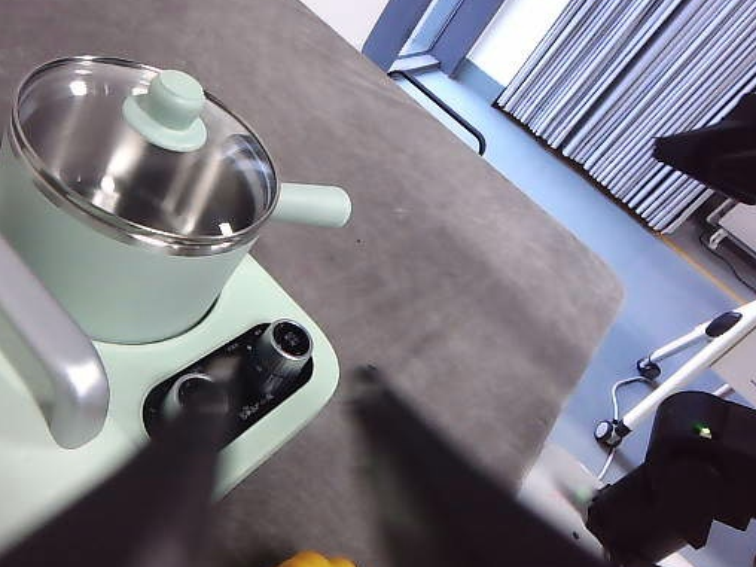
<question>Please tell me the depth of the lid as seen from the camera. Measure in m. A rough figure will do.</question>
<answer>roughly 0.37 metres</answer>
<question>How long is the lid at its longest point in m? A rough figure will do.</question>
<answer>roughly 0.16 metres</answer>
